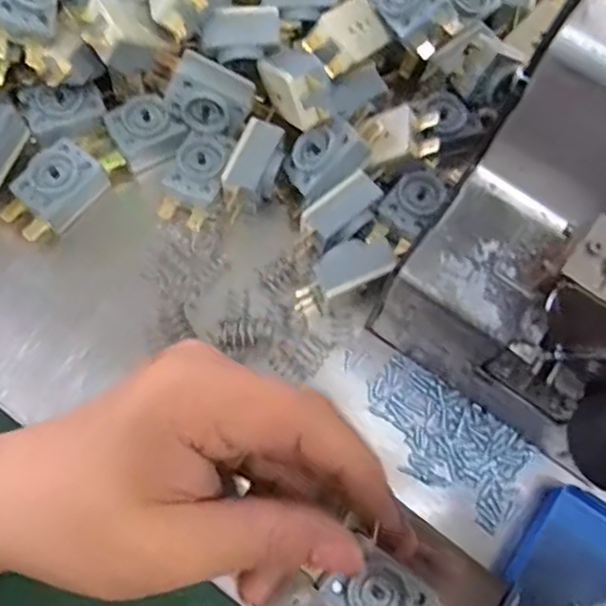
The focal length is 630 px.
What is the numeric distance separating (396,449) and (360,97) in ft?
0.557

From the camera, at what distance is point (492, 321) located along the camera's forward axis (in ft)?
0.700

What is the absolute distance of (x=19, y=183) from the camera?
0.945 ft

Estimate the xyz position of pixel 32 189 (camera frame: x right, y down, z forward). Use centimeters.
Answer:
(-12.4, -5.2, 28.7)

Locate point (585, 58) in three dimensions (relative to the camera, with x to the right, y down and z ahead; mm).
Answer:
(79, -68, 174)

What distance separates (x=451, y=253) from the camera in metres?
0.221

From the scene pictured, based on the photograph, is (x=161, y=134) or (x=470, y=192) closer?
(x=470, y=192)

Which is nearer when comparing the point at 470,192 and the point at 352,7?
the point at 470,192

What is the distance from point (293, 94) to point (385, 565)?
19.5 cm

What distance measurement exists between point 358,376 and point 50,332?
0.467 ft

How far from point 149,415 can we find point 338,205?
142mm

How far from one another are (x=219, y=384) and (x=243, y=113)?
160 mm

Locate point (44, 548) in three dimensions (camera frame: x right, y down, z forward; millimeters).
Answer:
(-79, 75, 191)

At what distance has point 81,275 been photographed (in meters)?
0.294

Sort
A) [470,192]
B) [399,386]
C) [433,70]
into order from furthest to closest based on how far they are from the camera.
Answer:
[433,70]
[399,386]
[470,192]

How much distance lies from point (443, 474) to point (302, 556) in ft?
0.357

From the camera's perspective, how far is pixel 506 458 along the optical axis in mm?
275

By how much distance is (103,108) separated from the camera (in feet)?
1.013

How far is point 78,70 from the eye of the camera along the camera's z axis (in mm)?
284

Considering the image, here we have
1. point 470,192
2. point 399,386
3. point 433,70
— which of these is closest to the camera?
point 470,192

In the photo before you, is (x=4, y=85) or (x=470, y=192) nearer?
(x=470, y=192)

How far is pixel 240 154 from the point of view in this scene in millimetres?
292

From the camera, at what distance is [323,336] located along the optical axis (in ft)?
0.940
